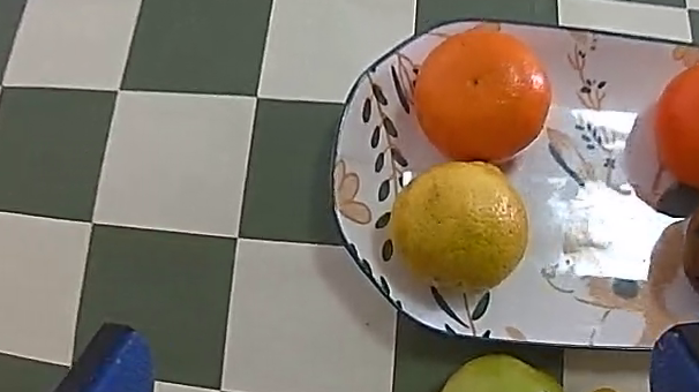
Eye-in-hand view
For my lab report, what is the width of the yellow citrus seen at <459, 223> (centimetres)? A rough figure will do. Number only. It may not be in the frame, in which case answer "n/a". 6
